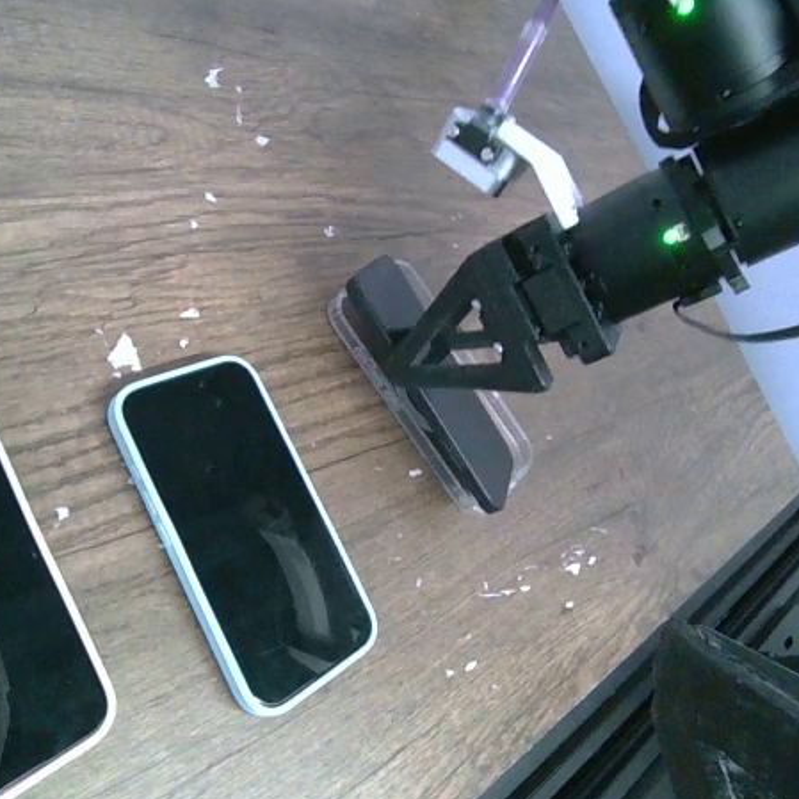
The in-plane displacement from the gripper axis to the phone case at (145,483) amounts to 74 millimetres left and 74 millimetres down.
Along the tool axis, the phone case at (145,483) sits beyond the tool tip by 177 millimetres.
